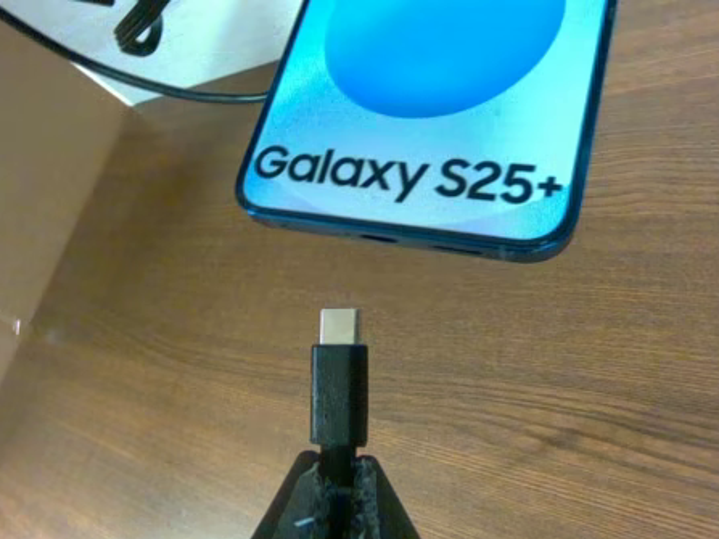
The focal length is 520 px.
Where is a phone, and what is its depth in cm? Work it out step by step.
Location: (423, 139)
Edge pixels: (272, 89), (592, 134)
Size in pixels = sqrt((592 - 272)**2 + (134 - 89)**2) = 323 px
Physical size ~ 7.4 cm
Distance from the camera = focal length * physical size / size in pixels = 520 * 7.4 / 323 = 11.9 cm
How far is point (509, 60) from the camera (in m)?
0.11
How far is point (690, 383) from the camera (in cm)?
29.2
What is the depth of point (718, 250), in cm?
31.2
